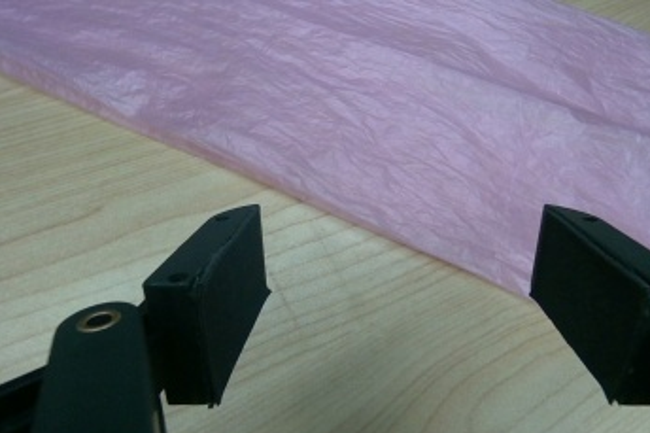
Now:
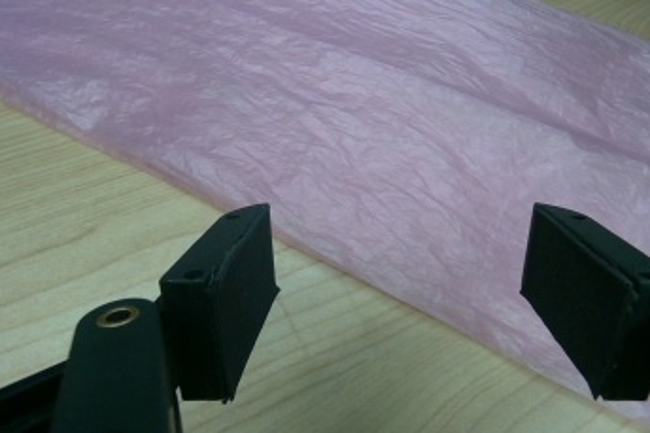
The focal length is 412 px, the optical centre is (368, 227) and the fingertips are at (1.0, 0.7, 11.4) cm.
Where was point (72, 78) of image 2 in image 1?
[112, 69]
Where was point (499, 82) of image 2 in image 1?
[502, 66]
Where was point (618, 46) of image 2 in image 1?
[612, 34]
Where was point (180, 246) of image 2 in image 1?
[181, 226]
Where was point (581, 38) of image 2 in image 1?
[577, 27]
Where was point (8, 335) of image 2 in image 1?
[19, 302]
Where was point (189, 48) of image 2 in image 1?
[221, 40]
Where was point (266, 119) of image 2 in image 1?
[295, 102]
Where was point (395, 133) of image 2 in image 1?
[413, 112]
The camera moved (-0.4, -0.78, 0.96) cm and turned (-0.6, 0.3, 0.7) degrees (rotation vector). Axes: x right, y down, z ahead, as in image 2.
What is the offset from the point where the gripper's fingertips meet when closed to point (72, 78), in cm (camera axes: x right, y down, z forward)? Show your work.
In image 1: (112, 69)
Lens distortion: too large to triangulate
Estimated depth ~ 18.4 cm
Right of the camera ~ -13.4 cm
Down from the camera ~ -6.7 cm
Offset = (right, down, depth) - fingertips = (-13.4, -6.7, 18.4) - (1.0, 0.7, 11.4) = (-14.4, -7.4, 7.0) cm
Between the fingers? no
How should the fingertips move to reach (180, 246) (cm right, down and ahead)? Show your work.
In image 1: (181, 226)
Lens distortion: small
With the camera's turn undone = (181, 226) rotated by (0.6, -0.3, -0.7) degrees = (178, 224)
Shift in y = 224 - 246 = -22 px
Pixels from centre = 224 - 227 = -3 px
Depth = (focal length * move down - pixels from centre * move ahead) / shift = (412 * (-0.78) - (-3) * 0.96) / (-22) = (-321.36 - (-2.88)) / (-22) = -318.48 / (-22) = 14.5 cm
Right of the camera = (x - centre x) * depth / focal length = (180 - 368) * 14.5 / 412 = -6.6 cm
Down from the camera = (y - centre y) * depth / focal length = (246 - 227) * 14.5 / 412 = 0.7 cm
Offset = (right, down, depth) - fingertips = (-6.6, 0.7, 14.5) - (1.0, 0.7, 11.4) = (-7.6, 0.0, 3.1) cm
Between the fingers? no
